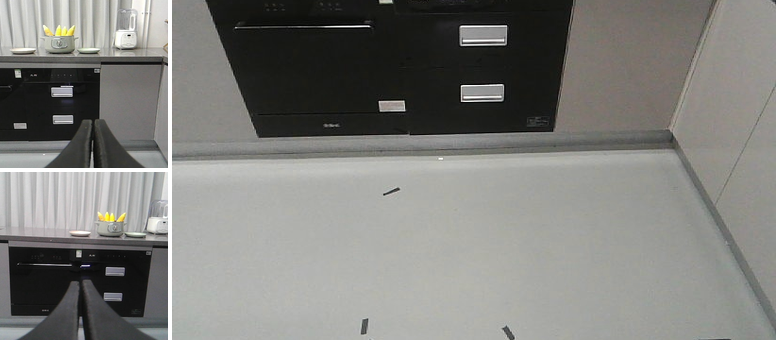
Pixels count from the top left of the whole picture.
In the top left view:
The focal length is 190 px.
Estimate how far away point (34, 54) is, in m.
1.448
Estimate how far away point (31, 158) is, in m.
1.529
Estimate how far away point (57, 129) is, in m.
1.560
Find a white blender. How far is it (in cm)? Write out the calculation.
Location: (126, 28)
Edges: (125, 9), (125, 48)
Apparent size = 48 − 9 = 39 px
Physical size ≈ 35.7 cm
Distance = focal length × physical size / apparent size = 190 × 35.7 / 39 = 173.9 cm
